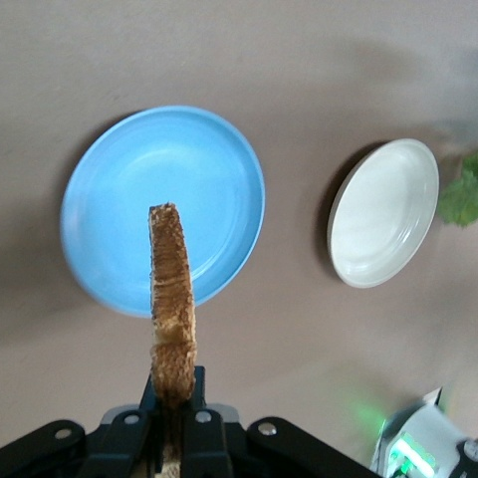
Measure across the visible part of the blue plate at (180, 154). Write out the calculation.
Physical size ≈ 20.2 cm
Edge pixels: (60, 233), (263, 185)
Size in pixels = √((263 - 60)² + (233 - 185)²) = 209 px
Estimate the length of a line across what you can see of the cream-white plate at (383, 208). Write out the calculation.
Physical size ≈ 20.2 cm
Edge pixels: (347, 283), (418, 141)
Size in pixels = √((418 - 347)² + (283 - 141)²) = 159 px
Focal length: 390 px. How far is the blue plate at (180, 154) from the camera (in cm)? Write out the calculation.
Distance = focal length · physical size / size in pixels = 390 · 20.2 / 209 = 37.7 cm
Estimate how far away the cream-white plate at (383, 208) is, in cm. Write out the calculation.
Distance = focal length · physical size / size in pixels = 390 · 20.2 / 159 = 49.5 cm
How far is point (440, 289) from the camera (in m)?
0.69
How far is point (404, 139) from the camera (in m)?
0.48
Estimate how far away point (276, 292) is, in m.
0.49
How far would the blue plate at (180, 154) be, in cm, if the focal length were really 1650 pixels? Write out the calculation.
Distance = focal length · physical size / size in pixels = 1650 · 20.2 / 209 = 159.5 cm
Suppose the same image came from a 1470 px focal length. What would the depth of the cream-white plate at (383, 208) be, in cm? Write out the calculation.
Distance = focal length · physical size / size in pixels = 1470 · 20.2 / 159 = 186.8 cm
